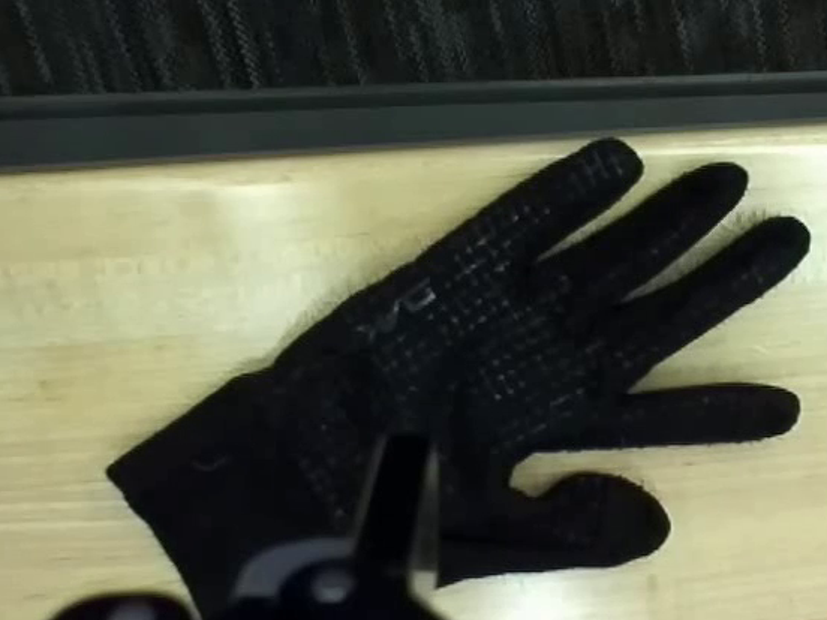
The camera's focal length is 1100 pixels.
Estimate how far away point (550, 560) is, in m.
0.368
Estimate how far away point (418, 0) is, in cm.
111.5
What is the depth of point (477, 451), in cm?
34.5
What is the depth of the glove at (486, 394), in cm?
37.3
